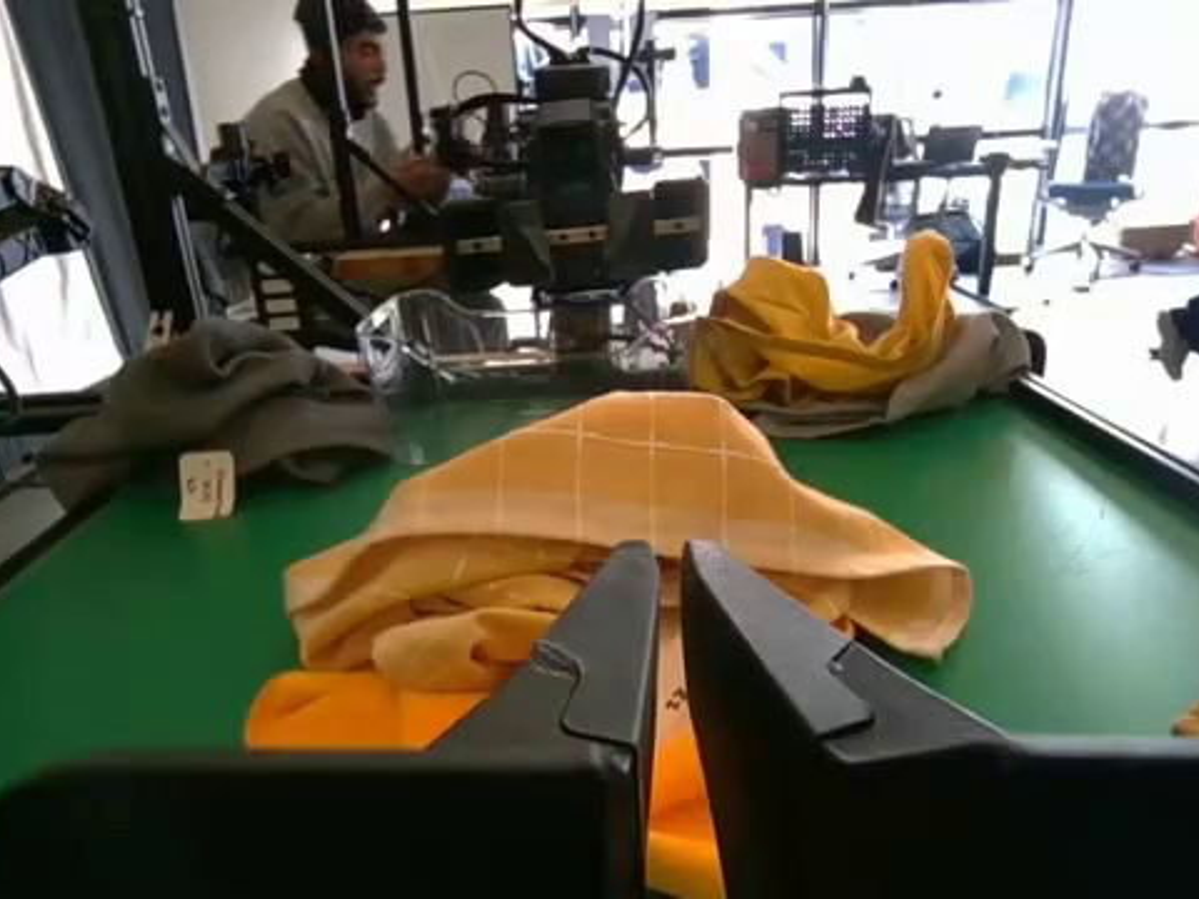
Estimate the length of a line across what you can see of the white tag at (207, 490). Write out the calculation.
Real size ≈ 4.8 cm
Endpoints: (207, 453), (207, 518)
Size in pixels = 518 - 453 = 65 px
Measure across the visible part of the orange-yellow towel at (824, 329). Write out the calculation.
Real size ≈ 10.4 cm
Endpoints: (816, 274), (834, 393)
Size in pixels = sqrt((834 - 816)^2 + (393 - 274)^2) = 120 px
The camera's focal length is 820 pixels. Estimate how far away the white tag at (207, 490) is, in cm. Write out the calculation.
Depth = focal length * real size / size in pixels = 820 * 4.8 / 65 = 60.6 cm
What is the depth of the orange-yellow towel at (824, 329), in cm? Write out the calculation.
Depth = focal length * real size / size in pixels = 820 * 10.4 / 120 = 71.1 cm
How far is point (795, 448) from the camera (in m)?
0.628
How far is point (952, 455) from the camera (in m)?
0.599
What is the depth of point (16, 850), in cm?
3.4
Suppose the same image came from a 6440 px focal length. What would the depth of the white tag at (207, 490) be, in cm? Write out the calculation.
Depth = focal length * real size / size in pixels = 6440 * 4.8 / 65 = 475.6 cm
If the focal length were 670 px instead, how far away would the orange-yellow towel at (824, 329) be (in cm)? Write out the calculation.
Depth = focal length * real size / size in pixels = 670 * 10.4 / 120 = 58.1 cm
